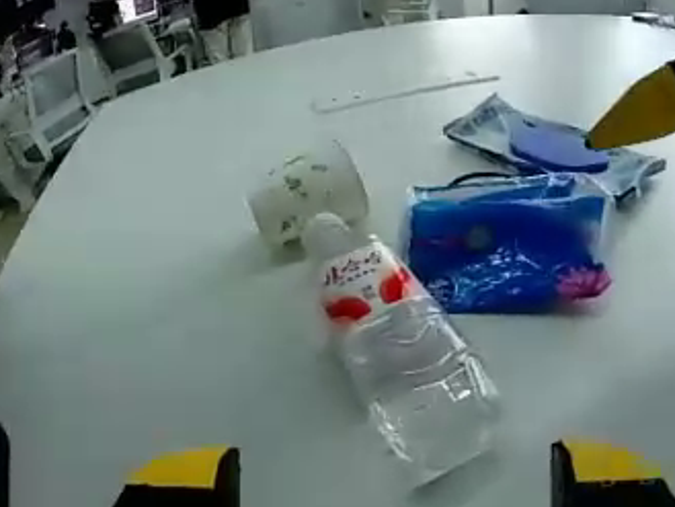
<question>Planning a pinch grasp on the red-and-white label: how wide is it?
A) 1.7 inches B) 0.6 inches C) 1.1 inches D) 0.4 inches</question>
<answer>A) 1.7 inches</answer>
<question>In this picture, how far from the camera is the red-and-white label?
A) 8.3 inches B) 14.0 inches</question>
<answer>A) 8.3 inches</answer>
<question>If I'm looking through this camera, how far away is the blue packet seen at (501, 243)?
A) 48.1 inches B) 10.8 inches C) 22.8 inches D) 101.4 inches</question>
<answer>B) 10.8 inches</answer>
